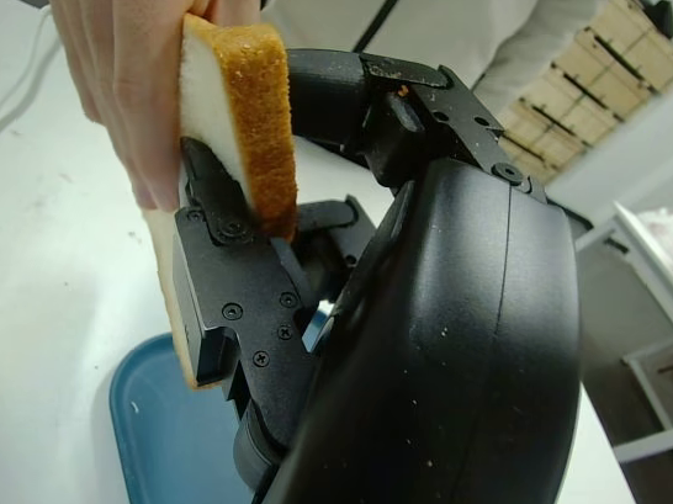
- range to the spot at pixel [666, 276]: 107 centimetres
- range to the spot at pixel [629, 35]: 278 centimetres
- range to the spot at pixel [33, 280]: 21 centimetres
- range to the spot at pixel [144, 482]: 18 centimetres
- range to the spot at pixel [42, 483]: 16 centimetres
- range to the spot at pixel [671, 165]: 306 centimetres
